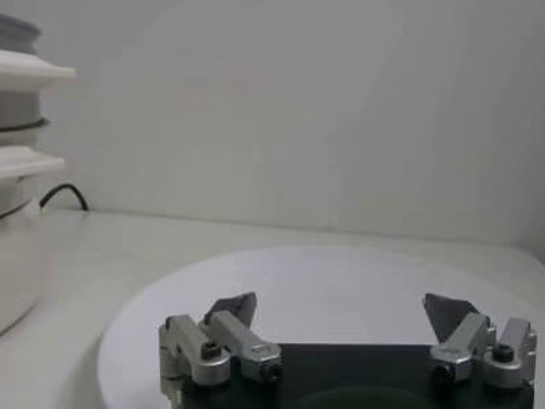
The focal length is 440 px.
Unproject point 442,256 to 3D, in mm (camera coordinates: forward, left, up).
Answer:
(533, -213, -65)

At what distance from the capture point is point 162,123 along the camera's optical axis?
24.41 inches

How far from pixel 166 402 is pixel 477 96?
0.496 m

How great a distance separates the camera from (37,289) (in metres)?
0.370

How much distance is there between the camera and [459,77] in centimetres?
53.6

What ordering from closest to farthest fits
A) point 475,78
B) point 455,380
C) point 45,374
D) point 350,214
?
point 455,380, point 45,374, point 475,78, point 350,214

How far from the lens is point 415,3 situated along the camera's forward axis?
20.64 inches

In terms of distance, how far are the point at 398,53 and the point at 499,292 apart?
0.320 m

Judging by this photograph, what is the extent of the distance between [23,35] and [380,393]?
327 millimetres

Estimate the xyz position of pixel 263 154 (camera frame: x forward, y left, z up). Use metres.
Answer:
(0.605, 0.011, 0.069)

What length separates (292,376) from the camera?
0.489 feet

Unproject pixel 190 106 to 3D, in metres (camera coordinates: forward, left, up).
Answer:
(0.608, 0.109, 0.132)

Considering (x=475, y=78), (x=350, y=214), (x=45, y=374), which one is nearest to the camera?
(x=45, y=374)

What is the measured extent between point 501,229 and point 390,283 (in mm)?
253

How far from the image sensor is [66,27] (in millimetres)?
620

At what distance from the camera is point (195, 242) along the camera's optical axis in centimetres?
55.5

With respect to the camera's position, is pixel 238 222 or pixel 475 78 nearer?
pixel 475 78

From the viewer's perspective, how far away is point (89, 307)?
0.392 metres

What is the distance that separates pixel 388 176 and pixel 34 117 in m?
0.411

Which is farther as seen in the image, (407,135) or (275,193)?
(275,193)

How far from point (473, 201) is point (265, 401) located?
1.704ft

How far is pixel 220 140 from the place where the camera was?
0.611m
